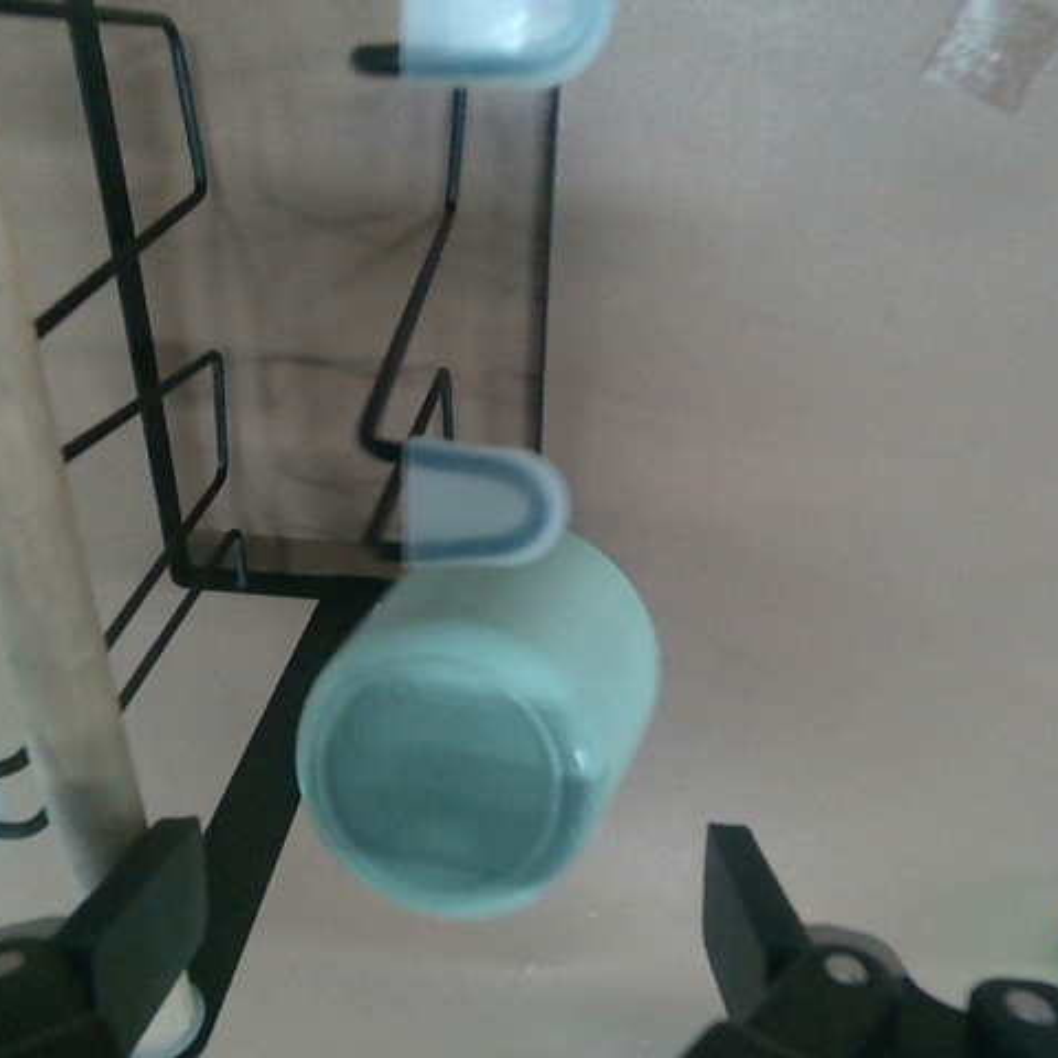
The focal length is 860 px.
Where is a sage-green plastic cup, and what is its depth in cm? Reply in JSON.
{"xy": [472, 728], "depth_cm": 16.6}
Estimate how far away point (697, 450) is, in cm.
28.3
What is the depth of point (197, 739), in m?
0.359
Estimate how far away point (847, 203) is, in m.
0.243
